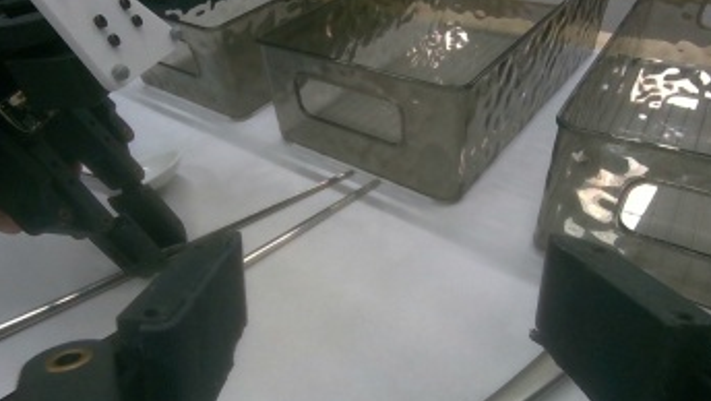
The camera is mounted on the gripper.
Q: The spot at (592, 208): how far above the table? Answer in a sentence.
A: Relative to the table, the height of the spot at (592, 208) is 3.9 centimetres.
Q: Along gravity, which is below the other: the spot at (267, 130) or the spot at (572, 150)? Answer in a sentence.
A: Of the spot at (267, 130) and the spot at (572, 150), the spot at (267, 130) is lower.
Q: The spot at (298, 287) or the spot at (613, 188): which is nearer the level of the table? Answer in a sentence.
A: The one that's lower is the spot at (298, 287).
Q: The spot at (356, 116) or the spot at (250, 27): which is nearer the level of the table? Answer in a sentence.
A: Of the spot at (356, 116) and the spot at (250, 27), the spot at (356, 116) is lower.
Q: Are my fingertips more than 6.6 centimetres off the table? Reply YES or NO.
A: YES
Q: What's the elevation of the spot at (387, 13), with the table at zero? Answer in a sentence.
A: Relative to the table, the height of the spot at (387, 13) is 4.5 centimetres.
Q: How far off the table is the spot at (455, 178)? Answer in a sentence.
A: Measured up from the table, the spot at (455, 178) is at 2.0 centimetres.
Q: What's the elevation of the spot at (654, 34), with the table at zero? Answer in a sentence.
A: The spot at (654, 34) is 2.3 centimetres above the table.
